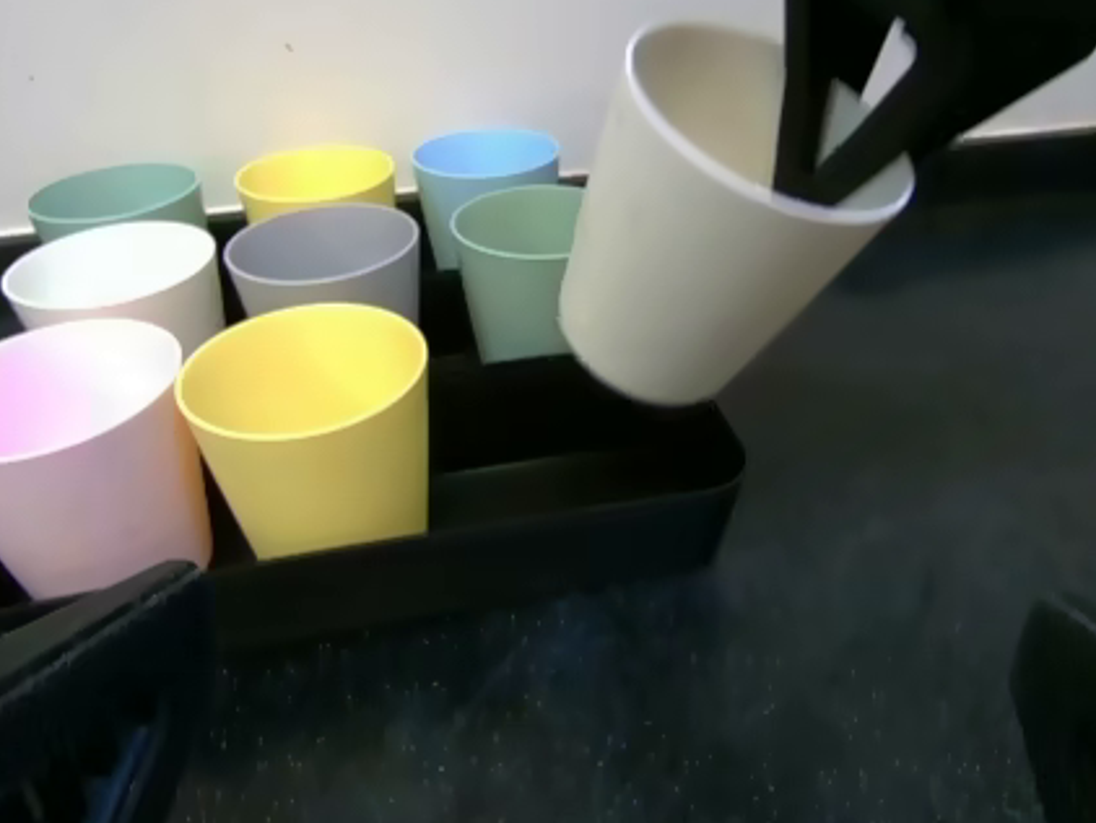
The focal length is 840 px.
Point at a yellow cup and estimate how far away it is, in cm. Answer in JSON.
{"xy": [305, 385], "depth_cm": 28.5}
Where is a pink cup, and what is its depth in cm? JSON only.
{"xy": [45, 424], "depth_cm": 27.1}
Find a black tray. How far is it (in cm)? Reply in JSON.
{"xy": [580, 481], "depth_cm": 33.4}
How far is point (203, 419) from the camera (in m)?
0.250
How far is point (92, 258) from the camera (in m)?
0.333
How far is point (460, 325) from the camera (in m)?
0.396
